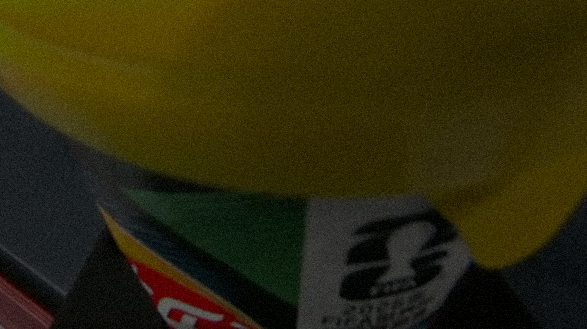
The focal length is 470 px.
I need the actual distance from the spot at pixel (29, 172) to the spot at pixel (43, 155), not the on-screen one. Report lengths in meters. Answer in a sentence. As the crow flies, the spot at pixel (29, 172) to the spot at pixel (43, 155) is 0.013m.
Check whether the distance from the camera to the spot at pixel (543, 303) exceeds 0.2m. Yes
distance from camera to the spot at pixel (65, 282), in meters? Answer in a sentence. From where the picture was taken, the spot at pixel (65, 282) is about 0.220m away.
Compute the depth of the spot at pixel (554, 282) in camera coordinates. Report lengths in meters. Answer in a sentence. From where the picture was taken, the spot at pixel (554, 282) is about 0.250m away.
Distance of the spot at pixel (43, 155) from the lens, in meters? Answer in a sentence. The estimated depth of the spot at pixel (43, 155) from the camera is 0.259m.
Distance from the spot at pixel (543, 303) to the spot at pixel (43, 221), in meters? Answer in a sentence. The Euclidean distance from the spot at pixel (43, 221) to the spot at pixel (543, 303) measures 0.250m.
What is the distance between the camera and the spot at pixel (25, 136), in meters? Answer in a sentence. The camera sees the spot at pixel (25, 136) at a depth of 0.265m.
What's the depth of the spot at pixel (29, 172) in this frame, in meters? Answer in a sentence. The range from the camera to the spot at pixel (29, 172) is 0.252m.
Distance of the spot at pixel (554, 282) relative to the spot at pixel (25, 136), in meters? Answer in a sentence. Measured point to point, the spot at pixel (25, 136) and the spot at pixel (554, 282) are 0.294m apart.
